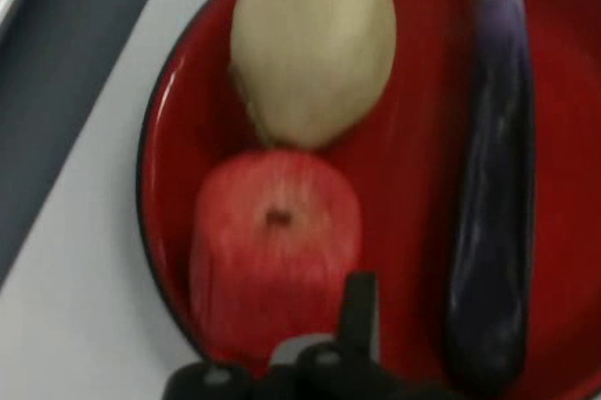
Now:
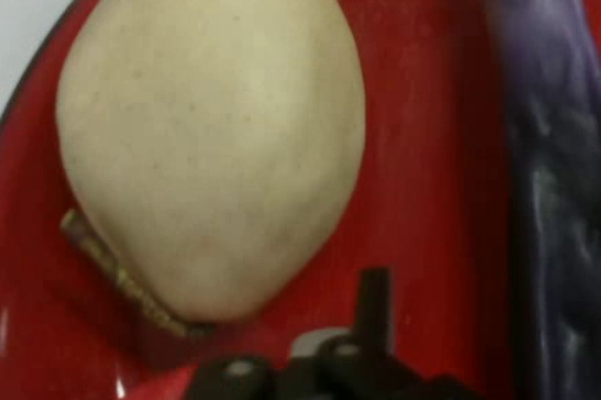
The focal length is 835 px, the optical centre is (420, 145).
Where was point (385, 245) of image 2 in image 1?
[389, 138]
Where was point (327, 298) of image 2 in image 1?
[350, 162]
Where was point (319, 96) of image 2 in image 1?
[372, 32]
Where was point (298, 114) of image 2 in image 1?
[360, 36]
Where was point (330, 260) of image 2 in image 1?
[356, 141]
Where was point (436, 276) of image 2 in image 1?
[416, 160]
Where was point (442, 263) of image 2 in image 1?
[420, 153]
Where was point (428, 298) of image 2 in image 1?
[409, 171]
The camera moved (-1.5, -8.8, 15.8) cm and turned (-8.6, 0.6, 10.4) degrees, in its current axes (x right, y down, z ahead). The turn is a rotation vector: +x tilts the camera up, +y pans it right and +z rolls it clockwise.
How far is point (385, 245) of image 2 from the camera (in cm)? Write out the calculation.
In image 1: (389, 138)
Lens distortion: small
Corrected for the turn = (389, 138) rotated by (8.6, -0.6, -10.4) degrees = (368, 19)
Disparity in y = 19 - 245 = -226 px
Pixels from centre = 19 - 145 = -126 px
Depth = (focal length × move down - pixels from centre × move ahead) / disparity = (835 × (-8.8) - (-126) × 15.8) / (-226) = (-7348 - (-1990.8)) / (-226) = -5357.2 / (-226) = 23.7 cm
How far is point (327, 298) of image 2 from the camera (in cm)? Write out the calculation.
In image 1: (350, 162)
Lens distortion: small
Corrected for the turn = (350, 162) rotated by (8.6, -0.6, -10.4) degrees = (334, 50)
Disparity in y = 50 - 298 = -248 px
Pixels from centre = 50 - 145 = -95 px
Depth = (focal length × move down - pixels from centre × move ahead) / disparity = (835 × (-8.8) - (-95) × 15.8) / (-248) = (-7348 - (-1501)) / (-248) = -5847 / (-248) = 23.6 cm
